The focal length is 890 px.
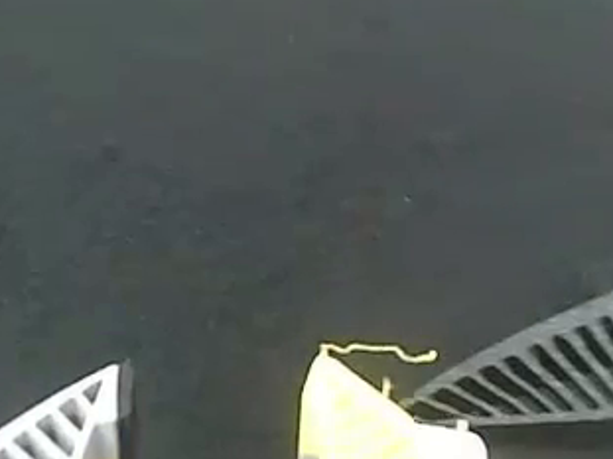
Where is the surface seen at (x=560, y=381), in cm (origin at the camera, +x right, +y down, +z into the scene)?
(4.0, 2.4, 15.1)

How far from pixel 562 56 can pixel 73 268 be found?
0.840ft

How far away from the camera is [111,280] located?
12.03 inches

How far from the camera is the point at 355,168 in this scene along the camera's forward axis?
365 millimetres

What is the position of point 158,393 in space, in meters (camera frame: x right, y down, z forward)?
(-0.047, 0.052, 0.283)

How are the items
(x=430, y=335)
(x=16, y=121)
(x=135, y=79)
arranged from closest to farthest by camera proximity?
(x=430, y=335) → (x=16, y=121) → (x=135, y=79)

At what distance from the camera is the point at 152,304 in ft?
0.995

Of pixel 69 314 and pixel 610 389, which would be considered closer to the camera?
pixel 610 389

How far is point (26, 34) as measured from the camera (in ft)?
1.241

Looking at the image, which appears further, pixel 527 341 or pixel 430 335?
pixel 430 335

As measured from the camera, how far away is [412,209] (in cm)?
35.7

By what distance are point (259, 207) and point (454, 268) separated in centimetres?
7.5

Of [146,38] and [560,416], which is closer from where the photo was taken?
[560,416]

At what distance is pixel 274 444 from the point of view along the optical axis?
0.921ft

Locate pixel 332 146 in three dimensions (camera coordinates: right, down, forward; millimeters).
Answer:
(10, -34, 370)

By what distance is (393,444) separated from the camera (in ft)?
0.359

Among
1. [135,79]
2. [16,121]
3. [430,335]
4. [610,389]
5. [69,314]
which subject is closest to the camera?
[610,389]

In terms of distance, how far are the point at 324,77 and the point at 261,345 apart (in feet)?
0.472

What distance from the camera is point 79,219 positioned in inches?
12.60

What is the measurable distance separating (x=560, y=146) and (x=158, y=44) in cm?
17.6

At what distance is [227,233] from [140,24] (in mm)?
124

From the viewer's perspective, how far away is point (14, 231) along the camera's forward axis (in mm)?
311

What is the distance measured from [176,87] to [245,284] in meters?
0.104
